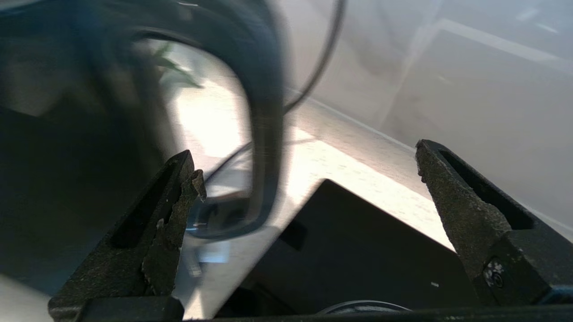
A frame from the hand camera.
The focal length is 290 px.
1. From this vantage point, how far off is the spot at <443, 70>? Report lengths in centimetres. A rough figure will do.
26
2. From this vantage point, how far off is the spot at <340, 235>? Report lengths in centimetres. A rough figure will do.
28
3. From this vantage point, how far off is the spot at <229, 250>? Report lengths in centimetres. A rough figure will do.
26
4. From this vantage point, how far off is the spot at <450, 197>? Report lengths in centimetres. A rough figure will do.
10
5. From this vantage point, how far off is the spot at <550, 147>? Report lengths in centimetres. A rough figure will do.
25
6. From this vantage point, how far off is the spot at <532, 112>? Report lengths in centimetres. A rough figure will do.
24
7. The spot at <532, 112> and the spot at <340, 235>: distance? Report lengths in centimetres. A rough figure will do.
20
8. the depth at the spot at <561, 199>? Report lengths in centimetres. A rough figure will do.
27
